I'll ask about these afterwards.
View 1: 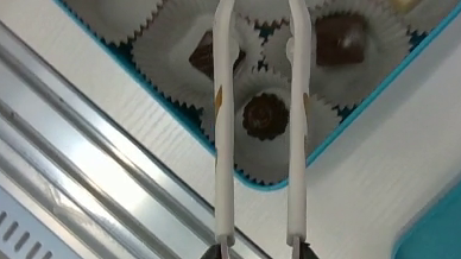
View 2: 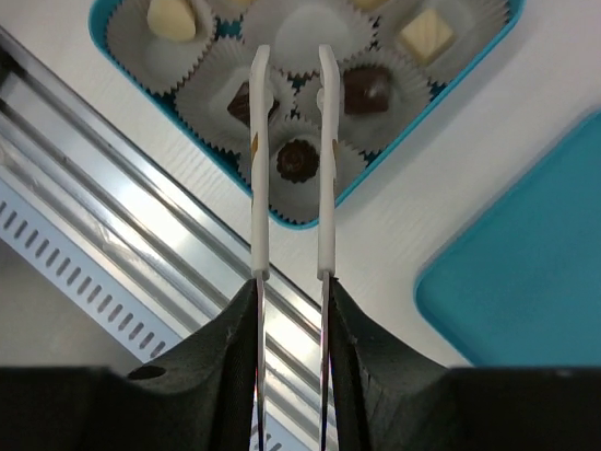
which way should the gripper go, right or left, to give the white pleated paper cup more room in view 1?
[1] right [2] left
1
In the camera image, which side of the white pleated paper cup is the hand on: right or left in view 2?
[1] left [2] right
2
